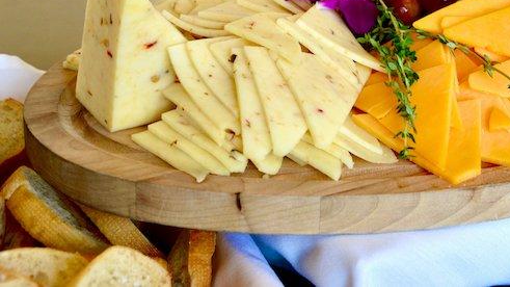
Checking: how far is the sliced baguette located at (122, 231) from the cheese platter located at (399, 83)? 0.189m.
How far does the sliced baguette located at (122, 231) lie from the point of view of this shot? 0.645m.
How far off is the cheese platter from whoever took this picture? 0.702m.
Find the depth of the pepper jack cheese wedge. 0.663m.
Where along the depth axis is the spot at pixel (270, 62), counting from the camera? 0.677m.
